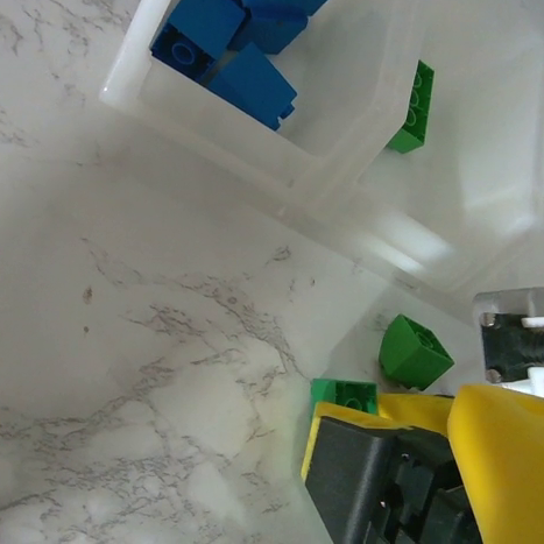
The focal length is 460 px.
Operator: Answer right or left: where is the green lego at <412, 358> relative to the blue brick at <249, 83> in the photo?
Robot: right
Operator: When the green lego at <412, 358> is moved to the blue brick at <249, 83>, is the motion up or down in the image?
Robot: up
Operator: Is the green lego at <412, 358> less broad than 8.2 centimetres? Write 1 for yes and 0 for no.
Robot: 1
